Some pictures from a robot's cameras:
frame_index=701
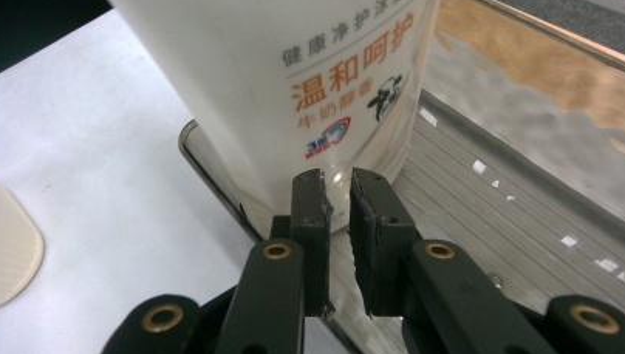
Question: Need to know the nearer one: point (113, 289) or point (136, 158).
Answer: Point (113, 289)

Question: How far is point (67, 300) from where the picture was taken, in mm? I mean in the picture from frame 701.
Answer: Around 191 mm

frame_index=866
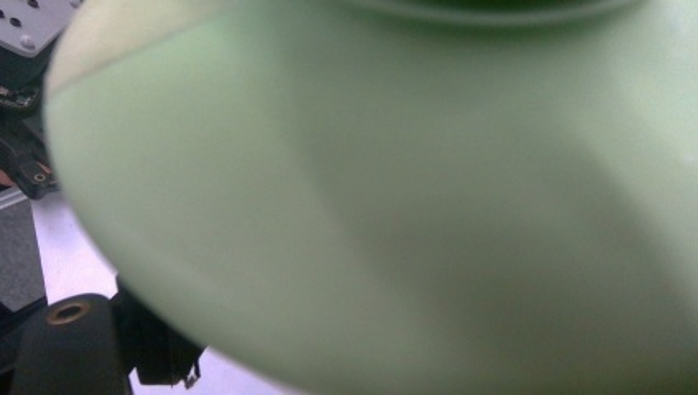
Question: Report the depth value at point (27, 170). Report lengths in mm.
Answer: Around 223 mm

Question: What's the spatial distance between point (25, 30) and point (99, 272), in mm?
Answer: Around 154 mm

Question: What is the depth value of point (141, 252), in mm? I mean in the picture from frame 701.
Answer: Around 200 mm

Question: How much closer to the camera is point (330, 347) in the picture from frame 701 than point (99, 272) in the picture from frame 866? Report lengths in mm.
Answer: 76 mm

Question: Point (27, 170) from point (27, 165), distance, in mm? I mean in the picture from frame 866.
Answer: Around 3 mm

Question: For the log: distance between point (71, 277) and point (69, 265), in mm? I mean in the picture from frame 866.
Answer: Around 10 mm

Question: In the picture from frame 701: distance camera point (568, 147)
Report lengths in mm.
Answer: Around 175 mm

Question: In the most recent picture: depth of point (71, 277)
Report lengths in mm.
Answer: Around 239 mm

